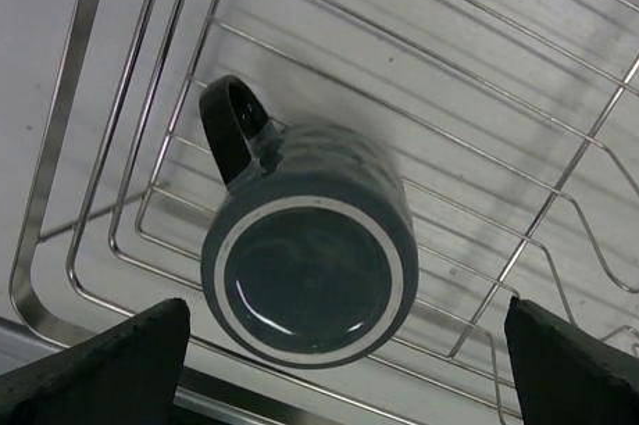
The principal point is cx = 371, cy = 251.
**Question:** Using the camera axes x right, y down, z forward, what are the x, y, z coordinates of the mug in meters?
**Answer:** (-0.022, 0.001, 0.198)

